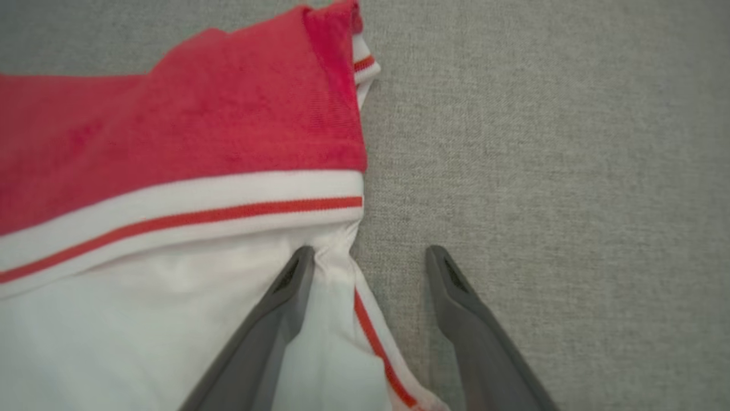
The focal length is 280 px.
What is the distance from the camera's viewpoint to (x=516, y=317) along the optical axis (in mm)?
94

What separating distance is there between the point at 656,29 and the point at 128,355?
273 millimetres

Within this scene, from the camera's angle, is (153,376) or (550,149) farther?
(550,149)

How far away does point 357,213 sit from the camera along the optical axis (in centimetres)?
9.5

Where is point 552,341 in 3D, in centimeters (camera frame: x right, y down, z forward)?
(6.3, 3.8, 9.3)

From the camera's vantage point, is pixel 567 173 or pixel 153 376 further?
pixel 567 173

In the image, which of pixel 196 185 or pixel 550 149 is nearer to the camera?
pixel 196 185

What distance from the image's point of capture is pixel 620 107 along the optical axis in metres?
0.121

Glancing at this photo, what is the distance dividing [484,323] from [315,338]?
4.9cm

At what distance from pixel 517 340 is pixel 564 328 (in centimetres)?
1.8

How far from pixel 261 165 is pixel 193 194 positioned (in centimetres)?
2.3

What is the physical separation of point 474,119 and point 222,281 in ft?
0.366

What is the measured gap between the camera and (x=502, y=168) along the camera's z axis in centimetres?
10.9

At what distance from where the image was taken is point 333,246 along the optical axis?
95 millimetres

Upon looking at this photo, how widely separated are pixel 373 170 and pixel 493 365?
72mm

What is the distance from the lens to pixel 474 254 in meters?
0.099

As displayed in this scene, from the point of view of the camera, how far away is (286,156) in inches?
3.52

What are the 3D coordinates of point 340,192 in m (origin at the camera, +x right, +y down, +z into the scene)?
(-0.008, -0.012, 0.092)

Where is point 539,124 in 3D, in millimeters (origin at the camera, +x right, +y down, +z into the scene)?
(72, -43, 115)

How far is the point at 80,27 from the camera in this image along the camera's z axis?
0.129 m

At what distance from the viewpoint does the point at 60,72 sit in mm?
118
